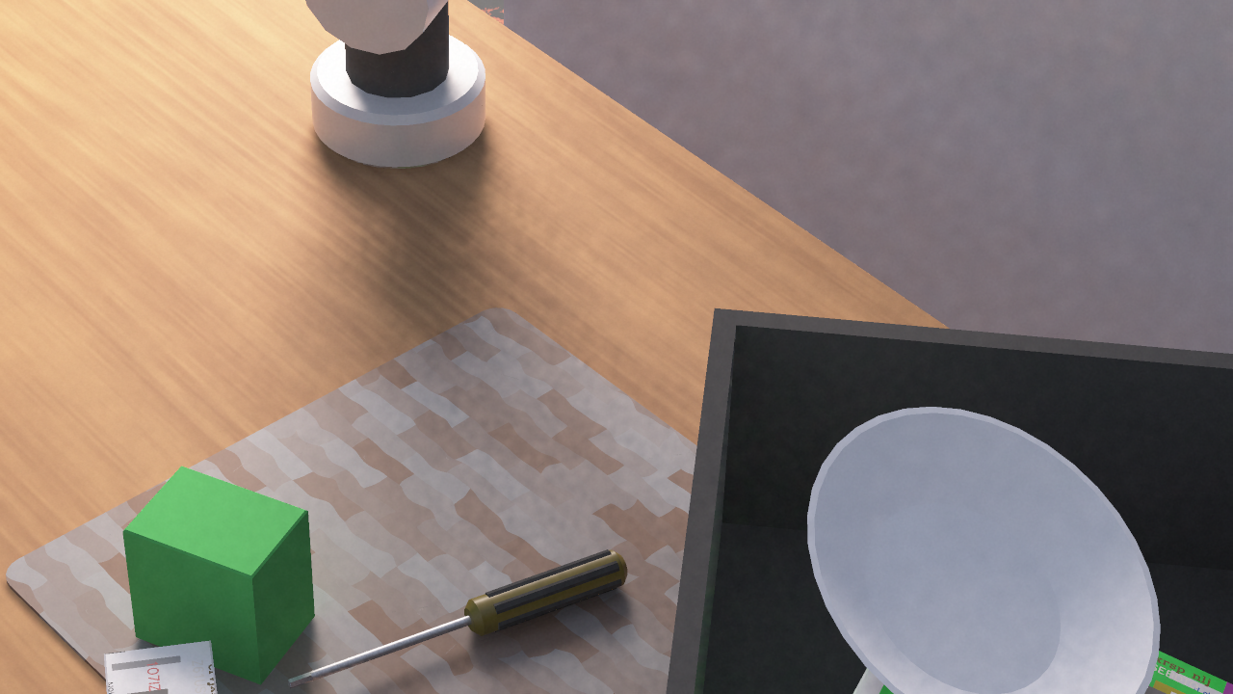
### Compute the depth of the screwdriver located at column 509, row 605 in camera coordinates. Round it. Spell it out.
one hundred seventeen centimetres

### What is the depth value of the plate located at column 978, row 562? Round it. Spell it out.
one hundred seven centimetres

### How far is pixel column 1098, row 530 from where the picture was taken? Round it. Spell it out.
one hundred eight centimetres

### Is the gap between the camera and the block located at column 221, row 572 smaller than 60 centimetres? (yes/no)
no

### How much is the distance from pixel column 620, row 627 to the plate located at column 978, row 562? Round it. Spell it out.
nineteen centimetres

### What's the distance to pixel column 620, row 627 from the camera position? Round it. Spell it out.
one hundred eighteen centimetres

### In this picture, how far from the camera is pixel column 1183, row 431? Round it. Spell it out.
one hundred seventeen centimetres

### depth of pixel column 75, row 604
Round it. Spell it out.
one hundred eighteen centimetres

